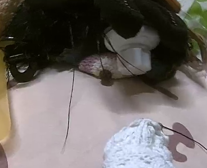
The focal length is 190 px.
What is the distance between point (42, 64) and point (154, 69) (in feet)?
0.370

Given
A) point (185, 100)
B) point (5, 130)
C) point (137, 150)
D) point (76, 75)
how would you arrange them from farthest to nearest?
point (76, 75)
point (185, 100)
point (5, 130)
point (137, 150)

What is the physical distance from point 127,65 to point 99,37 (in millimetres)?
38

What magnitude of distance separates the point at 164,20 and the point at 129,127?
85mm

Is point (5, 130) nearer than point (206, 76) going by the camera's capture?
Yes

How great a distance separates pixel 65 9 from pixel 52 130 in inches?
4.27

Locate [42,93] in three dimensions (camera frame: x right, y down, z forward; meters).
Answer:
(-0.057, 0.006, 0.174)

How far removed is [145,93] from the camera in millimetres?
171

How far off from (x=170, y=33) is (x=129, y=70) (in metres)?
0.047

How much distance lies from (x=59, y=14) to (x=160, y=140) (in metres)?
0.141

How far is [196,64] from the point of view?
0.184 meters

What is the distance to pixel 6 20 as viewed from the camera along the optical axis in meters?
0.180

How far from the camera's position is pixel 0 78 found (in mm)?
156

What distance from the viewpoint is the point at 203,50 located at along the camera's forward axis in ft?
0.540

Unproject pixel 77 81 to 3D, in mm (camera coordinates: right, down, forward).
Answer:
(-24, -3, 184)

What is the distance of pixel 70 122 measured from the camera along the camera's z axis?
148mm

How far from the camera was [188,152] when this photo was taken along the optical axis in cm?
12.5

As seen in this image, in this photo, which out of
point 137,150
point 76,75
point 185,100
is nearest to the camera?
point 137,150

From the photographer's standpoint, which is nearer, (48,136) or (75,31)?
(48,136)

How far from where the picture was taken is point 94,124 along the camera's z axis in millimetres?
147

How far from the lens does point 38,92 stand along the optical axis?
0.176 meters

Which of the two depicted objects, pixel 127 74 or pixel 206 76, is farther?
pixel 206 76

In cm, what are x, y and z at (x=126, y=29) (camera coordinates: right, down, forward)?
(1.4, -3.7, 12.3)
